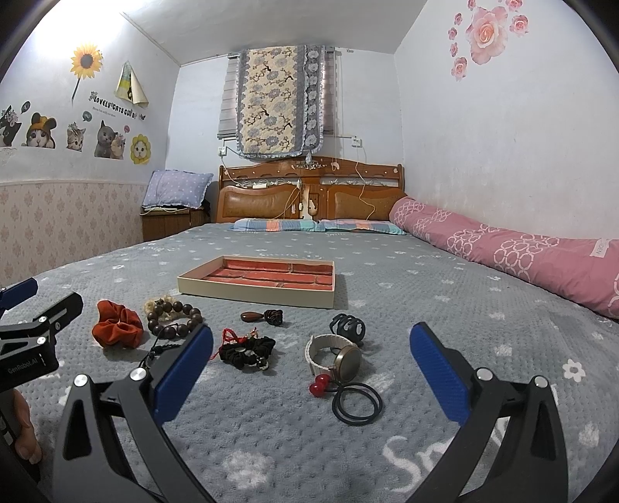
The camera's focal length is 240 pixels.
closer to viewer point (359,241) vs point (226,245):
Point (226,245).
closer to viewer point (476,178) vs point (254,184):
Point (476,178).
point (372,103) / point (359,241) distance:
1.67 metres.
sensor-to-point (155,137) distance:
1.89 metres.
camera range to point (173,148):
2.14 metres.
